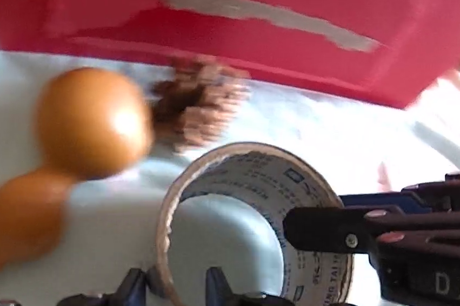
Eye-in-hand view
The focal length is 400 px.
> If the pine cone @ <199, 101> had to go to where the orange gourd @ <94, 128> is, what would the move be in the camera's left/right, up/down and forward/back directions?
Left: 0.05m / down: 0.02m / back: 0.02m.
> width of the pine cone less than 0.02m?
No.
